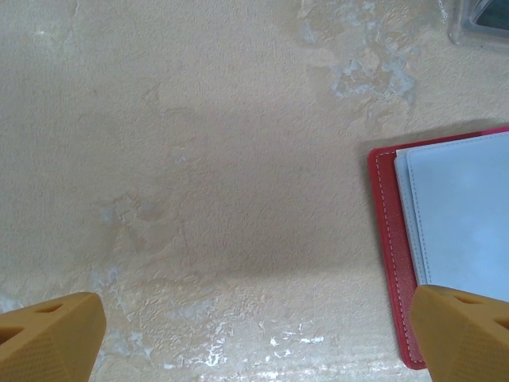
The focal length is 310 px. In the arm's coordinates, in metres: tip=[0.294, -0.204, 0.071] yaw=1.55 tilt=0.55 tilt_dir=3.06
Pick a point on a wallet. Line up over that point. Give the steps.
Wallet: at (441, 189)
Where the gripper would land: (249, 270)
Error right in the picture ≈ 0.090 m
Error up in the picture ≈ 0.039 m
Picture right, in the arm's axes = (cos(yaw), sin(yaw)) = (cos(1.55), sin(1.55)) = (0.021, 1.000)
Picture up, in the arm's axes = (-sin(yaw), cos(yaw)) = (-1.000, 0.021)
Move = error right · picture right + error up · picture up = 0.090 · (0.021, 1.000) + 0.039 · (-1.000, 0.021) = (-0.037, 0.091) m
New position = tip + move = (0.294, -0.204) + (-0.037, 0.091) = (0.257, -0.113) m
Distance to move = √((-0.037)² + 0.091²) = 0.098 m
Already lined up (within 0.02 m)? 0.098 ≥ 0.02, so no
